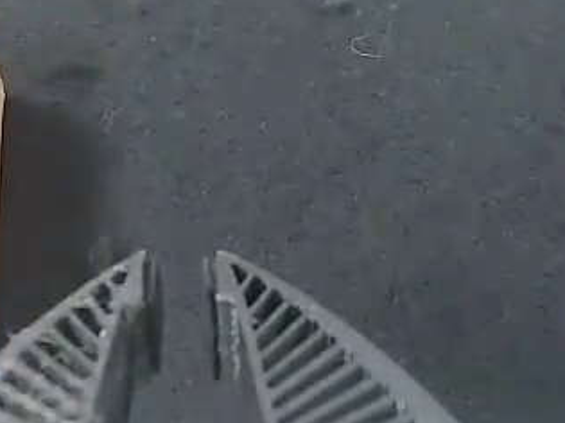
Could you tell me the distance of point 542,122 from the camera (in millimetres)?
279

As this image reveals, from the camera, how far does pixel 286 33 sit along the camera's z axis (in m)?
0.30

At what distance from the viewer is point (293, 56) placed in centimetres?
29.7

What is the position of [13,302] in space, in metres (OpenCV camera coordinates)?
(-0.083, 0.028, 0.250)

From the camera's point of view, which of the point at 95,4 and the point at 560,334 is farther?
the point at 95,4

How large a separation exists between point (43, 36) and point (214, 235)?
11.3 centimetres

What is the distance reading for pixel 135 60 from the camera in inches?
11.75

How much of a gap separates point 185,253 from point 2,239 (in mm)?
61

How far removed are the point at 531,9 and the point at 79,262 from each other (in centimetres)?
18.8

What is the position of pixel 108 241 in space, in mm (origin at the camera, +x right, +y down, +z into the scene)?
(-56, 10, 261)

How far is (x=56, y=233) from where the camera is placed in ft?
0.86

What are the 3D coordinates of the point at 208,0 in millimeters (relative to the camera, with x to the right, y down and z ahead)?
(-29, -82, 313)

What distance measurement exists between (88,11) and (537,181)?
178mm

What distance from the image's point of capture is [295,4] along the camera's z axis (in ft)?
1.02

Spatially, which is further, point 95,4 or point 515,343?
point 95,4

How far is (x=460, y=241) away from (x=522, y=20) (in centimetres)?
9.7

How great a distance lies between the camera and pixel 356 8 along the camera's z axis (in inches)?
12.12

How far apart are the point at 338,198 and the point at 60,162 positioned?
3.79 inches

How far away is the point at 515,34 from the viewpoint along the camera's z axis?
29.9 centimetres

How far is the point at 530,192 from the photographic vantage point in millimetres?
266
